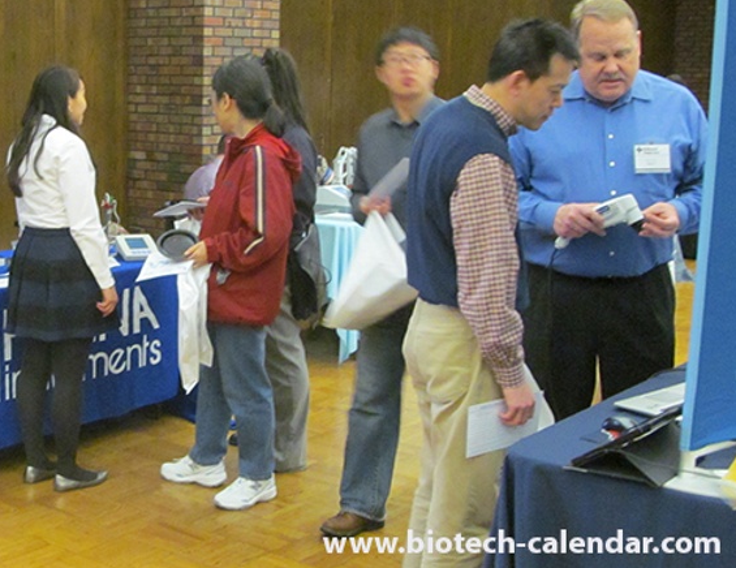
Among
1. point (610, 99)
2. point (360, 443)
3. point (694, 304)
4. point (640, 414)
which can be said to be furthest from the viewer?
point (360, 443)

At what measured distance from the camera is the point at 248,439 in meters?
3.52

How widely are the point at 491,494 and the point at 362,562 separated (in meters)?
1.01

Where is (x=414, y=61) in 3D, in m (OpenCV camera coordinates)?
(0.13, -0.63, 2.99)

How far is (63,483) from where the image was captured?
145 inches

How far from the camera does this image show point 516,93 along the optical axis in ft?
7.22

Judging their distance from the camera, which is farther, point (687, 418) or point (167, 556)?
point (167, 556)

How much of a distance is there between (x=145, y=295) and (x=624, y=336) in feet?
7.06

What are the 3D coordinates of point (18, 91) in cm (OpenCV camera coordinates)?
(-193, -106, 583)

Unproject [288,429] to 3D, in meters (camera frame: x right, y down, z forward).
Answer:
(-0.29, 0.54, 3.91)

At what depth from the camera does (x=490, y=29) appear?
9.71 metres

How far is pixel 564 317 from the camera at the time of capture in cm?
276

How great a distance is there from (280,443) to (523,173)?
159cm

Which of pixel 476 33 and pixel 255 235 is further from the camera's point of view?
pixel 476 33

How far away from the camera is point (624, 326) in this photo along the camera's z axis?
273cm

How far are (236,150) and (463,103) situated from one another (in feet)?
4.15

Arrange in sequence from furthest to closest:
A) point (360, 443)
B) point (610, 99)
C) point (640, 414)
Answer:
point (360, 443) → point (610, 99) → point (640, 414)

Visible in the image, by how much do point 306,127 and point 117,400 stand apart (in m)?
1.38

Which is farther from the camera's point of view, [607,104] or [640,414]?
[607,104]

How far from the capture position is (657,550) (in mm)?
1686

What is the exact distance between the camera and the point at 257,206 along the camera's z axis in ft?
10.7

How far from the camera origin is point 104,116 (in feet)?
20.5

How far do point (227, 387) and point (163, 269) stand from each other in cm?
44
